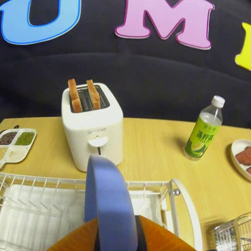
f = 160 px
Between pixel column 179, row 95 and the green-labelled bottle at column 204, row 129, which is further from where the shot was taken?
pixel column 179, row 95
Between pixel column 223, row 148 and the white toaster at column 92, row 126, which is further from where the shot was taken?
pixel column 223, row 148
Between pixel column 41, row 42 and pixel column 218, row 192, which is further from where the shot was taken?
pixel column 41, row 42
Between pixel column 76, row 178 and pixel column 79, row 211, which is further from where the shot was taken?
pixel column 76, row 178
Find the depth of pixel column 185, row 115. Answer in inches. Digits only.
27.1
Next, the distance between the green-labelled bottle at column 204, row 129 and pixel column 76, row 178. Answer in inches. Digits only.
13.6
